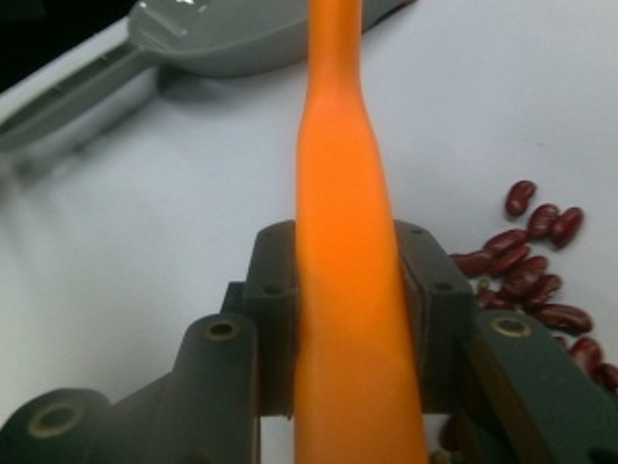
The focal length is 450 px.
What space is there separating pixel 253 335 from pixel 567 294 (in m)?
0.115

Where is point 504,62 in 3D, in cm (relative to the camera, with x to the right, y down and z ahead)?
(9.2, -8.0, 21.1)

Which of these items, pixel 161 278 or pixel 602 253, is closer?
pixel 602 253

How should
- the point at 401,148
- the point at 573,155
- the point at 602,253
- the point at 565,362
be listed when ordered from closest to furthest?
the point at 565,362
the point at 602,253
the point at 573,155
the point at 401,148

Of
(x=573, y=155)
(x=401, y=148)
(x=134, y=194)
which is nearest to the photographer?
(x=573, y=155)

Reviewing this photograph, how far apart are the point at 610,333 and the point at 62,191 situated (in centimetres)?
27.7

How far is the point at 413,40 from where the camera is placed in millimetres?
243

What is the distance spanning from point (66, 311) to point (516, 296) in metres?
0.191

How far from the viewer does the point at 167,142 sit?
26.0cm

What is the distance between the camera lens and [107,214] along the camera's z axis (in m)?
0.238

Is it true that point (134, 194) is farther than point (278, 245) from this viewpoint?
Yes

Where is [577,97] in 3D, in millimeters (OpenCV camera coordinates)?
(111, -56, 185)

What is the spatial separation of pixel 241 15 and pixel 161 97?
0.289 ft

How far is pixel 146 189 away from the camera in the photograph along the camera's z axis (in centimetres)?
24.0

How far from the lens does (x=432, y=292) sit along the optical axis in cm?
7.4

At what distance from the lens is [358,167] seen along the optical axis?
0.091 meters

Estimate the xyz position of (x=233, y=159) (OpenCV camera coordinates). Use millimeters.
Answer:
(-40, -38, 232)

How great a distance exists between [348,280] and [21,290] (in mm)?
211

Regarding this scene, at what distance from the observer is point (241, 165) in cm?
22.8

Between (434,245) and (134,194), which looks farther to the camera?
(134,194)

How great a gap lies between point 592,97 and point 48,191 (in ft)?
0.953

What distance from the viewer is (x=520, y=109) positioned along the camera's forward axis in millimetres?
191

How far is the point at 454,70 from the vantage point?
0.218 m
